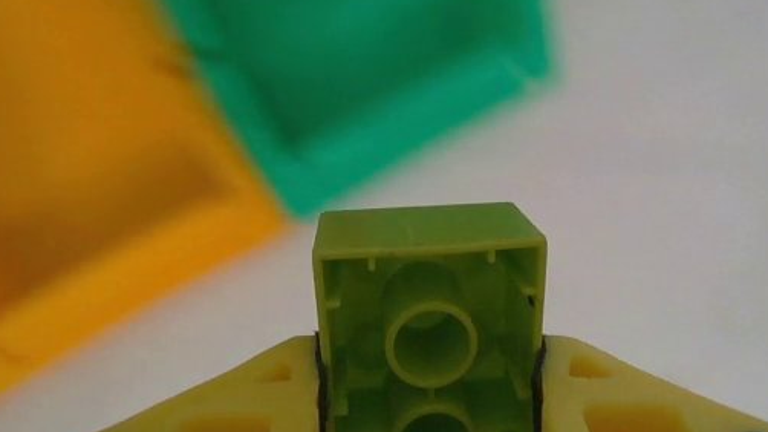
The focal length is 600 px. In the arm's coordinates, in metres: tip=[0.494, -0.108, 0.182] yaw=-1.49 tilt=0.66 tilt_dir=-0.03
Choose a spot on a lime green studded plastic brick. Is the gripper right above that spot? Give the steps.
Lime green studded plastic brick: pixel (429, 305)
Going straight down, the gripper lands at: (433, 375)
Gap right in the picture ≈ -0.001 m
Gap up in the picture ≈ 0.011 m
Picture right, in the arm's axes = (cos(yaw), sin(yaw)) = (cos(-1.49), sin(-1.49)) = (0.081, -0.997)
Picture up, in the arm's axes = (-sin(yaw), cos(yaw)) = (0.997, 0.081)
Move = gap right × picture right + gap up × picture up = -0.001 × (0.081, -0.997) + 0.011 × (0.997, 0.081) = (0.011, 0.002) m
Goal = tip + move = (0.494, -0.108) + (0.011, 0.002) = (0.505, -0.106) m
Length of the move = √(0.011² + 0.002²) = 0.011 m
Lined up (within 0.02 m)? 0.011 < 0.02, so yes
